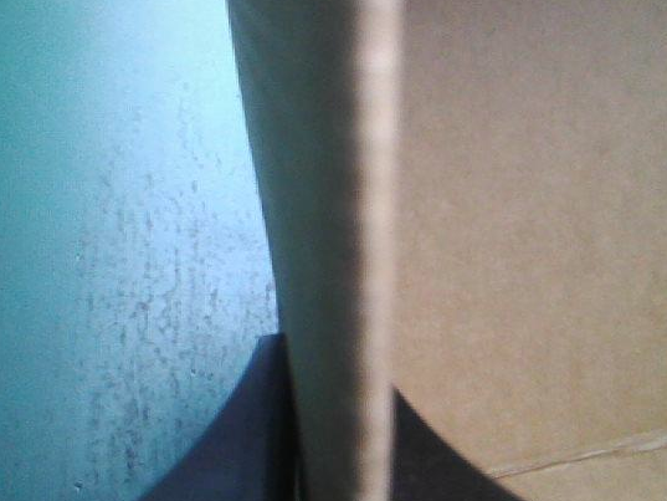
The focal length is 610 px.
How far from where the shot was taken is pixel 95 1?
1.416 ft

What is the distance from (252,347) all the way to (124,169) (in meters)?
0.139

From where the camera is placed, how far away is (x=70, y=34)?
413 millimetres

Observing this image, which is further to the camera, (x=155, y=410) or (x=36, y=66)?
(x=36, y=66)

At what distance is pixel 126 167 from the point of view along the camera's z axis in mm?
384

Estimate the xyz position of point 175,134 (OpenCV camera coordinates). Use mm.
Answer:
(-106, -77, 404)

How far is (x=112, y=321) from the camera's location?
0.342 metres

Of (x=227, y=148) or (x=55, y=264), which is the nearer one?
(x=55, y=264)

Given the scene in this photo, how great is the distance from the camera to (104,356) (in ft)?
1.093

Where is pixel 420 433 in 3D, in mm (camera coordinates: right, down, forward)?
(12, 24, 84)

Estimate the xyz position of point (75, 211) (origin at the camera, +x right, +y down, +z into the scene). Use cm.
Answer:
(-15.4, -2.3, 36.2)

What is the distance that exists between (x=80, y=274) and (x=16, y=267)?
33 mm

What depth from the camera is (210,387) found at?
34.3 cm

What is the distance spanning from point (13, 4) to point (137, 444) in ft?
1.009

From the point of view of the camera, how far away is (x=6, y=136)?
14.53 inches

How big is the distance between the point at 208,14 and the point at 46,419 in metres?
0.306

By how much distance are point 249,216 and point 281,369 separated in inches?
11.82

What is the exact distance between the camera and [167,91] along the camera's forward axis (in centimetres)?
41.7

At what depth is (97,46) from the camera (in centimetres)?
41.5

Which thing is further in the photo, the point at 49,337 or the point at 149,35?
the point at 149,35

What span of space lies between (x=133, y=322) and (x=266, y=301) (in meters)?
0.077
